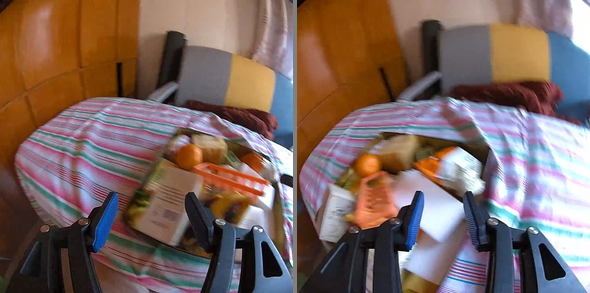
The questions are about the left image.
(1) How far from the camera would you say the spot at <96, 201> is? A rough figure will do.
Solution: 23 cm.
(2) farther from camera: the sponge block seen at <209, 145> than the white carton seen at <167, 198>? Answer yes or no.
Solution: Yes.
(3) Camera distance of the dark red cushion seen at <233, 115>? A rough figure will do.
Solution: 65 cm.
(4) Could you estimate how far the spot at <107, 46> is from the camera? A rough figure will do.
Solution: 81 cm.
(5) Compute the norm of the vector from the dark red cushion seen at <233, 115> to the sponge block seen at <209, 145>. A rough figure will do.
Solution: 54 cm.
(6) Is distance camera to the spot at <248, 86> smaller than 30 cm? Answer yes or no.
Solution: No.
